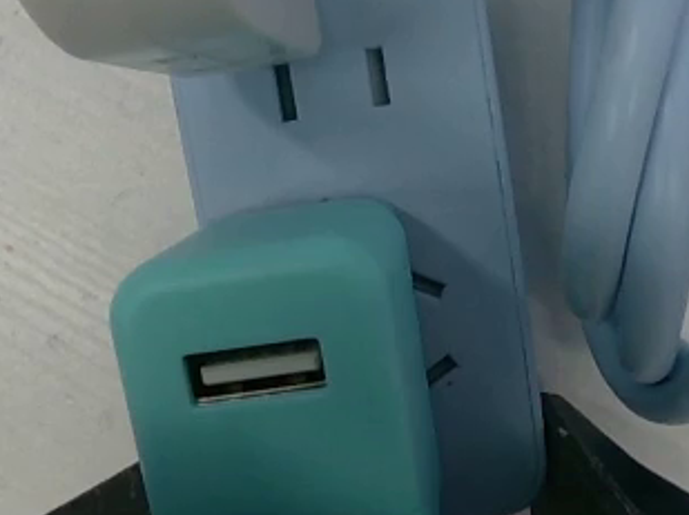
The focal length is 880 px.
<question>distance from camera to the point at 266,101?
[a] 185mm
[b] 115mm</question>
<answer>[b] 115mm</answer>
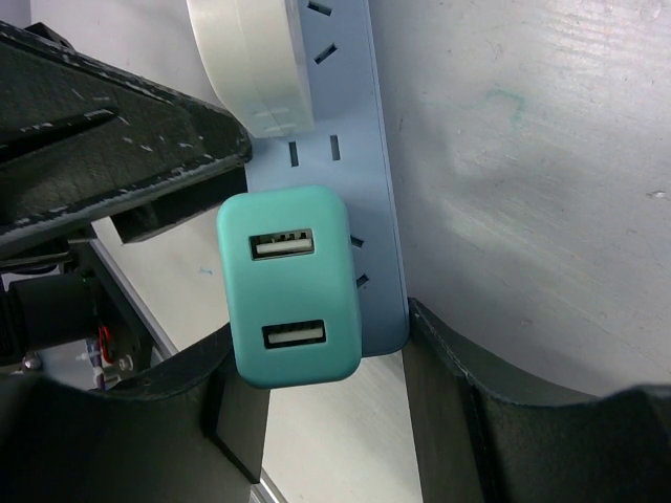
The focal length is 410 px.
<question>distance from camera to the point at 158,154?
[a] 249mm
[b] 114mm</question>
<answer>[b] 114mm</answer>
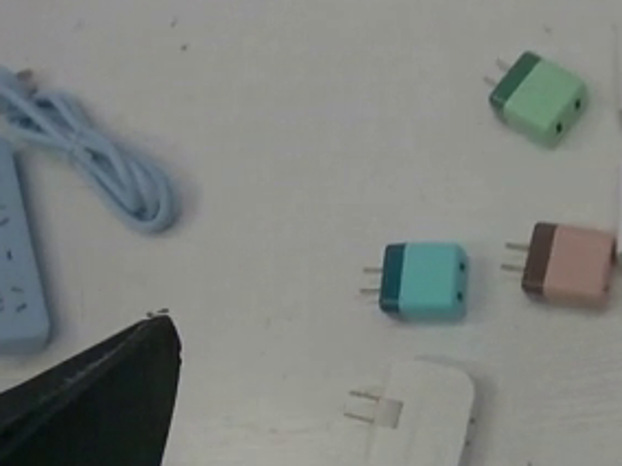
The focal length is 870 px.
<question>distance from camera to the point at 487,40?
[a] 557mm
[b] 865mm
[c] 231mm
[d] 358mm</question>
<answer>[a] 557mm</answer>
